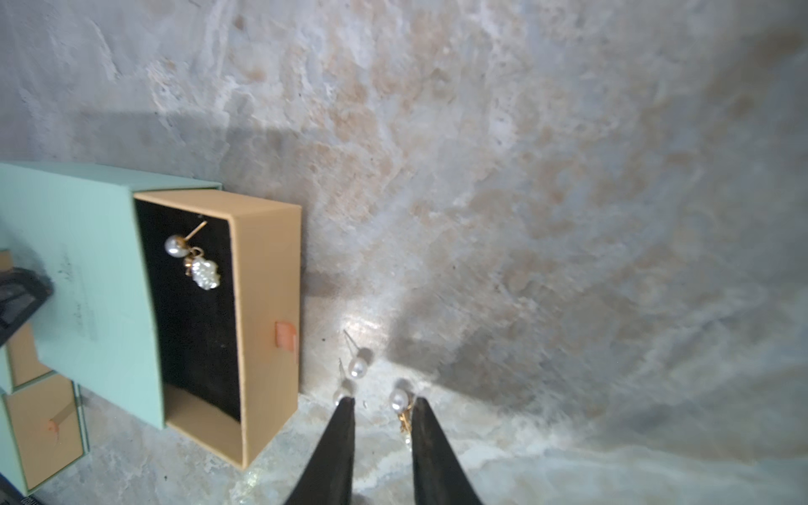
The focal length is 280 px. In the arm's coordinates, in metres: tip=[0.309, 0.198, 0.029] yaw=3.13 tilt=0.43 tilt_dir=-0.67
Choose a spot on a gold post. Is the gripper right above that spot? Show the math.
Gold post: pixel (398, 400)
Where the gripper would land: (404, 381)
Gap right in the picture ≈ -0.002 m
Gap up in the picture ≈ -0.008 m
Picture right, in the arm's axes = (cos(yaw), sin(yaw)) = (cos(3.13), sin(3.13)) = (-1.000, 0.012)
Picture up, in the arm's axes = (-sin(yaw), cos(yaw)) = (-0.012, -1.000)
Move = gap right × picture right + gap up × picture up = -0.002 × (-1.000, 0.012) + (-0.008) × (-0.012, -1.000) = (0.002, 0.008) m
New position = tip + move = (0.309, 0.198) + (0.002, 0.008) = (0.311, 0.206) m
Length of the move = √(0.002² + 0.008²) = 0.008 m
Lined up (within 0.02 m)? 0.008 < 0.02, so yes
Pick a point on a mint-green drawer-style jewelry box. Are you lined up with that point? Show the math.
Mint-green drawer-style jewelry box: pixel (87, 270)
Where the gripper would land: (404, 381)
Gap right in the picture ≈ -0.118 m
Gap up in the picture ≈ 0.040 m
Picture right, in the arm's axes = (cos(yaw), sin(yaw)) = (cos(3.13), sin(3.13)) = (-1.000, 0.012)
Picture up, in the arm's axes = (-sin(yaw), cos(yaw)) = (-0.012, -1.000)
Move = gap right × picture right + gap up × picture up = -0.118 × (-1.000, 0.012) + 0.040 × (-0.012, -1.000) = (0.118, -0.041) m
New position = tip + move = (0.309, 0.198) + (0.118, -0.041) = (0.427, 0.157) m
Length of the move = √(0.118² + (-0.041)²) = 0.125 m
Lined up (within 0.02 m)? 0.125 ≥ 0.02, so no
